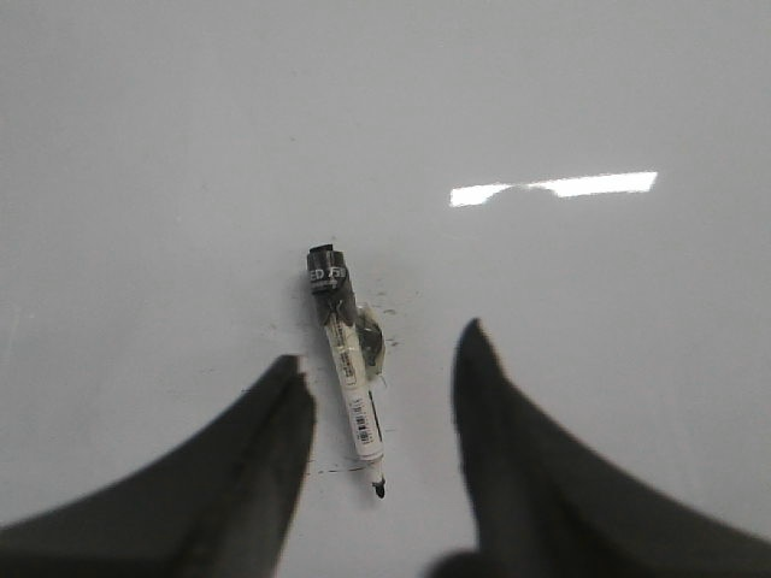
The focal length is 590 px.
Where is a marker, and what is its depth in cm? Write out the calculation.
Position in the image: (341, 322)
Opposite edges: (324, 246), (383, 453)
Apparent size = √((383 − 324)² + (453 − 246)²) = 215 px
Real size ≈ 11.6 cm
Distance from the camera = focal length × real size ÷ apparent size = 590 × 11.6 ÷ 215 = 31.8 cm
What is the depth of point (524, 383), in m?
0.330
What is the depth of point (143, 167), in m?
0.332
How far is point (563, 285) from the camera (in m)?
0.327
